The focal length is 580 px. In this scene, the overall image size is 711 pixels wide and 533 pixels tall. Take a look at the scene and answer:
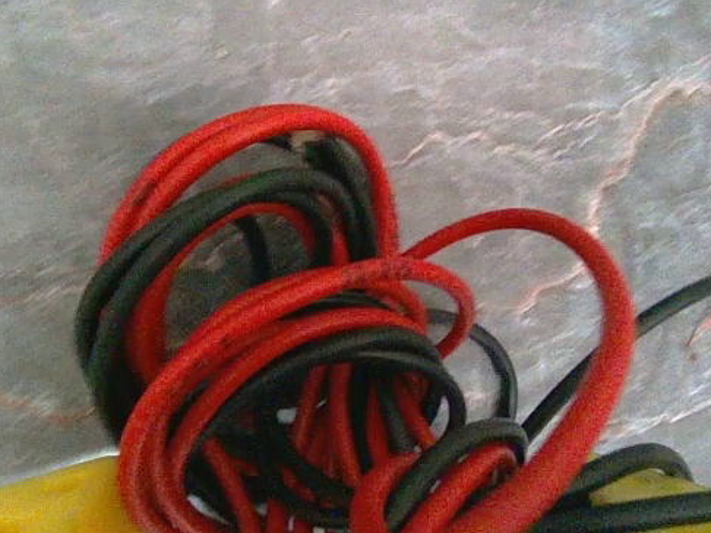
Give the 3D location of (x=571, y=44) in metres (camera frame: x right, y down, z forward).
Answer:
(0.044, -0.045, 0.117)

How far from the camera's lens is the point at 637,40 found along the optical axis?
0.122 m

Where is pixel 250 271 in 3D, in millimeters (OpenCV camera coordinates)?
(-20, 1, 108)

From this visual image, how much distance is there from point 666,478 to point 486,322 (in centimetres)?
5.1

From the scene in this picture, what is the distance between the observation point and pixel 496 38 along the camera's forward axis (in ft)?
0.369

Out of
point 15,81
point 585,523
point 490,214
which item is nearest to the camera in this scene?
point 585,523

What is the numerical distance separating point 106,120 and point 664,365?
0.446 ft

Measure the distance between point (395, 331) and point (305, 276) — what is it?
1.6 centimetres

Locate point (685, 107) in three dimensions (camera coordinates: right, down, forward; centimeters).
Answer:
(7.3, -3.5, 12.9)

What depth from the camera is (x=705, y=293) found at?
0.140 meters

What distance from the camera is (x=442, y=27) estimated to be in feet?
0.357

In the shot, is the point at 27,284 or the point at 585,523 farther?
the point at 27,284

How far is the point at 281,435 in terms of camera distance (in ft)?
0.291

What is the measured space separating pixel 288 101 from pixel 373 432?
5.9 centimetres

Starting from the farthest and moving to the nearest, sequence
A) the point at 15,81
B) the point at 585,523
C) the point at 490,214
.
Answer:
the point at 490,214, the point at 15,81, the point at 585,523

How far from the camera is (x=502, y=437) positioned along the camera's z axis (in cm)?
7.3

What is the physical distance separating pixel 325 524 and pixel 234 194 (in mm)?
50

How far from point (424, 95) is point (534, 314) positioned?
0.053 metres

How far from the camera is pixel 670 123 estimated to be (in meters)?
0.128

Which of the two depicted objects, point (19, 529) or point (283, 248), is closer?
point (19, 529)

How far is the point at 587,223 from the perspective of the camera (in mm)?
127

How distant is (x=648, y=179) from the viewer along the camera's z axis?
0.425 ft
